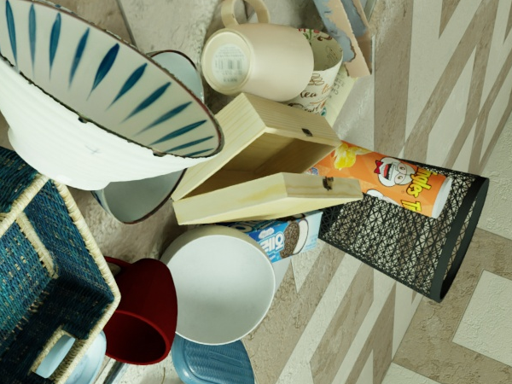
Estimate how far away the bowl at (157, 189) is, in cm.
65.6
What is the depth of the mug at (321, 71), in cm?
96.6
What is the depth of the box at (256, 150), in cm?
85.6
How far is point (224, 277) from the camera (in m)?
0.841
